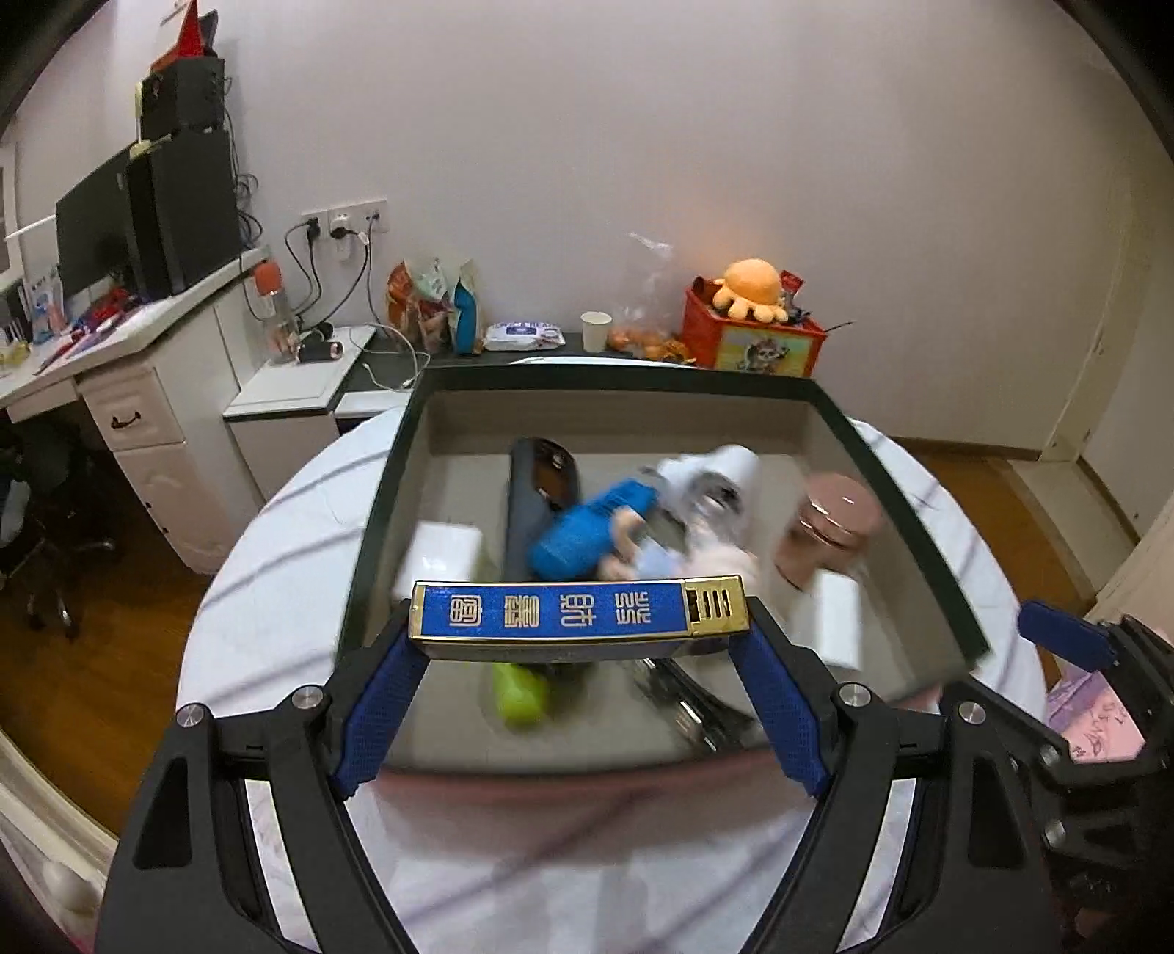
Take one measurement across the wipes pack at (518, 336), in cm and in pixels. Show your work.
True size ≈ 19.7 cm
Edges: (484, 337), (562, 335)
Apparent size = √((562 − 484)² + (337 − 335)²) = 78 px
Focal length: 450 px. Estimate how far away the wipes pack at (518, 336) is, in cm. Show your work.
Distance = focal length × true size / apparent size = 450 × 19.7 / 78 = 113.7 cm
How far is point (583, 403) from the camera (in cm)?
29.8
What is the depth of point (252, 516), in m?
0.949
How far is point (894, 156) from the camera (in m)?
0.806
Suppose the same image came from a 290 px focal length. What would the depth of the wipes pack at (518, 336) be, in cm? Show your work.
Distance = focal length × true size / apparent size = 290 × 19.7 / 78 = 73.2 cm
